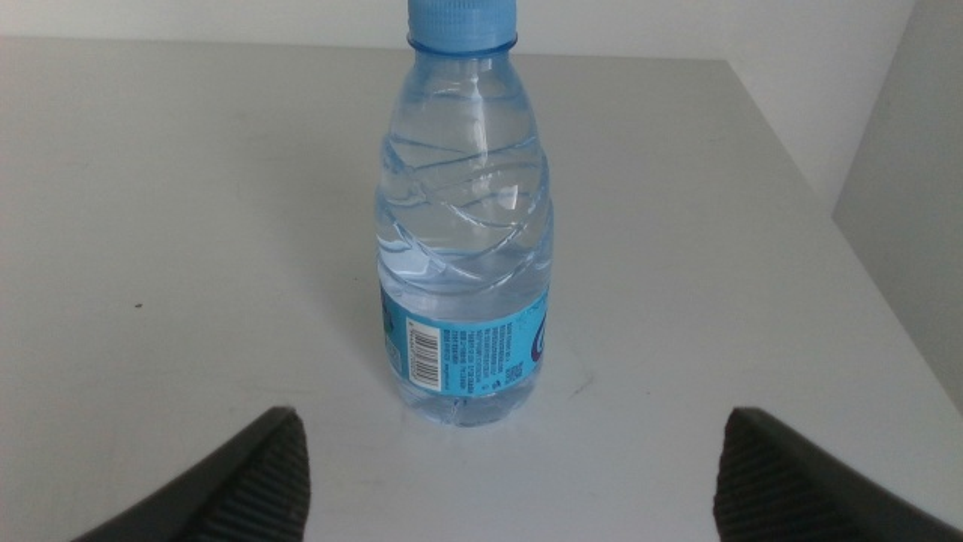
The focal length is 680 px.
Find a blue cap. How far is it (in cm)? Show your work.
Pixel: (453, 24)
Opposite edges: (410, 26), (515, 26)
Apparent span = 515 - 410 = 105 px
Physical span ≈ 3.0 cm
Distance = focal length × physical span / apparent span = 680 × 3.0 / 105 = 19.4 cm
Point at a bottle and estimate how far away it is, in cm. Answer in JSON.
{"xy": [462, 204], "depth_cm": 21.7}
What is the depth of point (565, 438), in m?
0.281
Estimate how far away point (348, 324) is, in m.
0.328
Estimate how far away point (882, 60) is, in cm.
60.9
